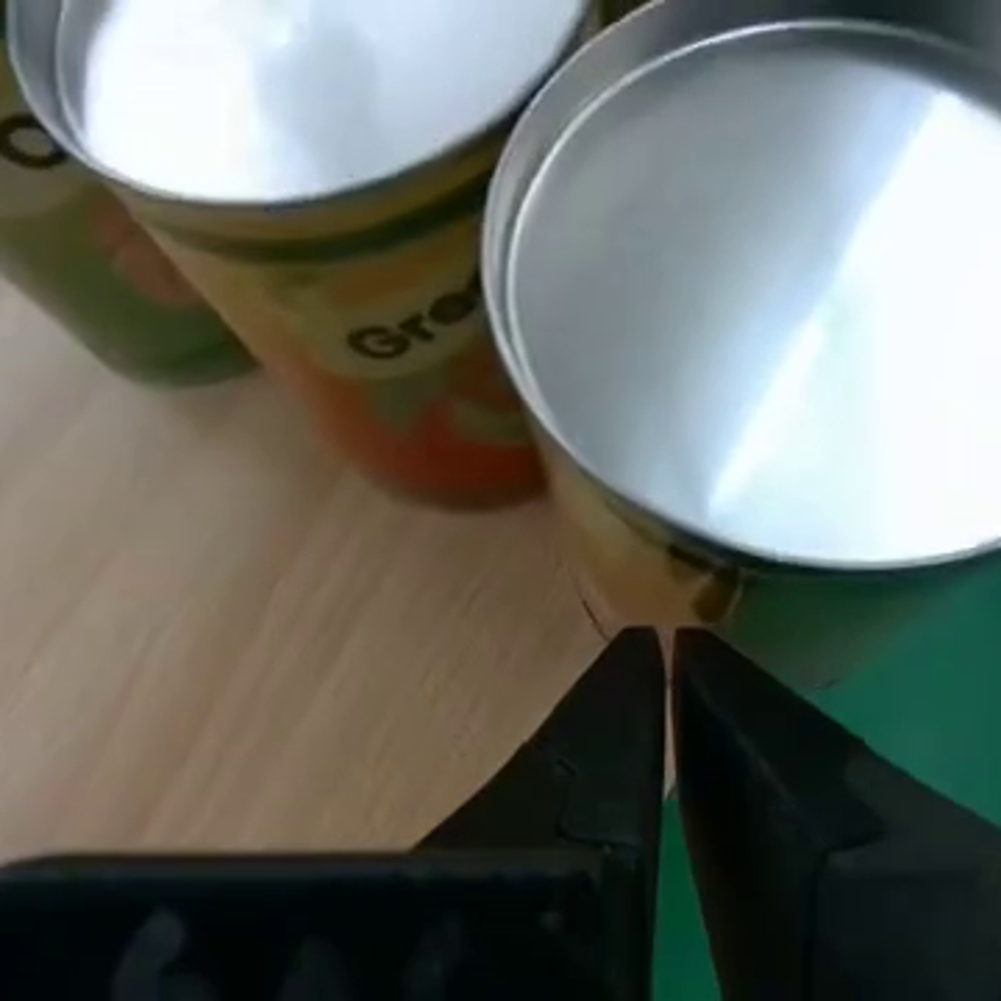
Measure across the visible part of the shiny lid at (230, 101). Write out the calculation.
Real span ≈ 5.0 cm
Edges: (59, 101), (524, 101)
Span in the image = 524 − 59 = 465 px
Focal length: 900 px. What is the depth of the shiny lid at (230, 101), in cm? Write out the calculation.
Distance from the camera = focal length × real span / span in the image = 900 × 5.0 / 465 = 9.7 cm
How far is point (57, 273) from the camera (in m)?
0.154
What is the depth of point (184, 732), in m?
0.171
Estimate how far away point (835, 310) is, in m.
0.089
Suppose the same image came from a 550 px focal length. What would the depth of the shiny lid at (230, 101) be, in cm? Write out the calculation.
Distance from the camera = focal length × real span / span in the image = 550 × 5.0 / 465 = 5.9 cm
